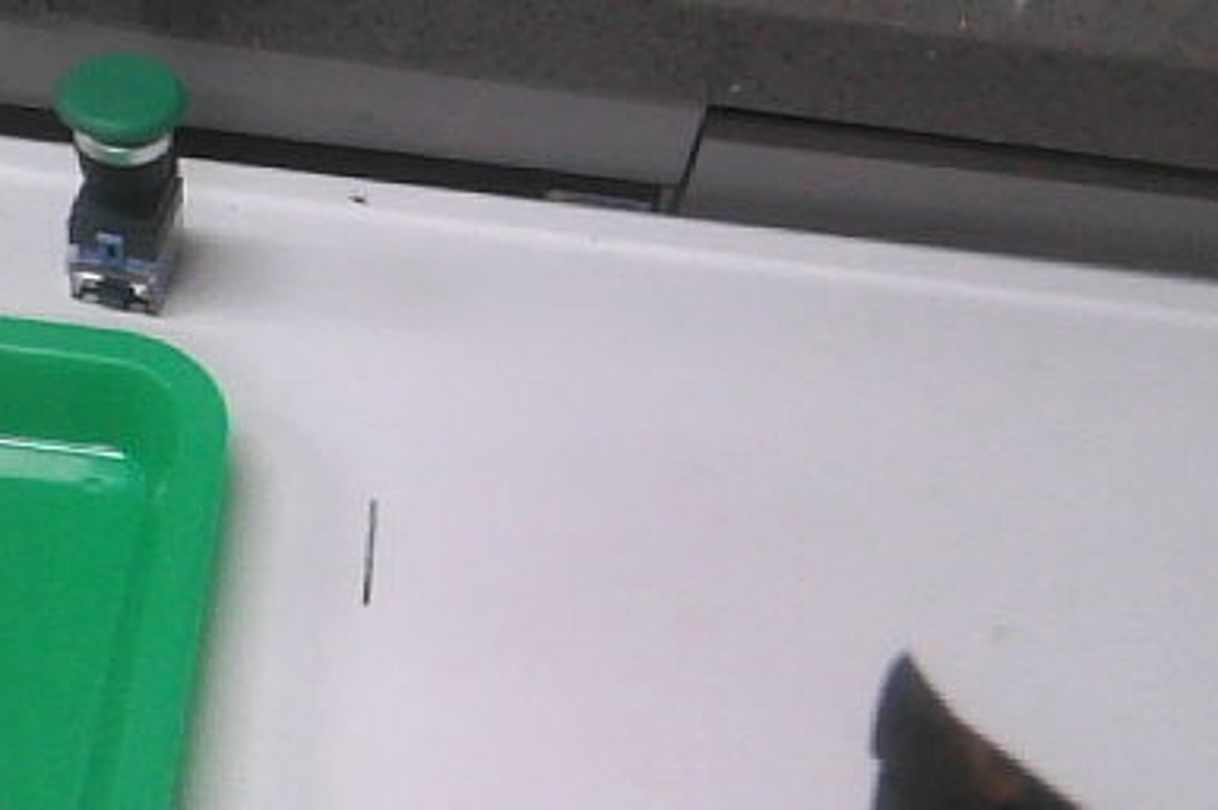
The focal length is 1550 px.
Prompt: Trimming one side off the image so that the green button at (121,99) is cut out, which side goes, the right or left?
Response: left

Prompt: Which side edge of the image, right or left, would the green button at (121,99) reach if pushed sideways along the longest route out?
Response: right

